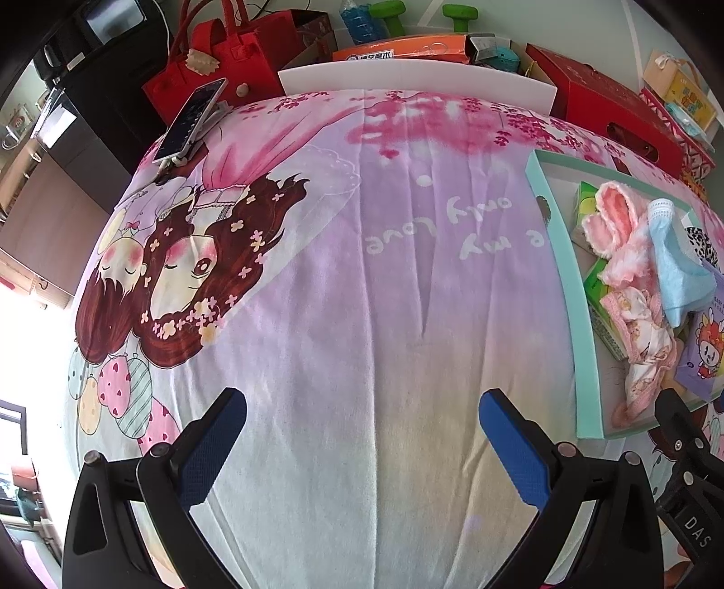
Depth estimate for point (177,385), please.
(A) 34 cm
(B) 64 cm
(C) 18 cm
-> C
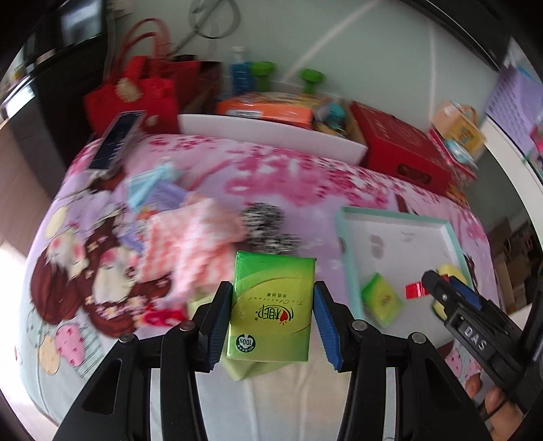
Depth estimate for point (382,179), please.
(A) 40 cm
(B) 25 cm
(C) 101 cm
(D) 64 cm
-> A
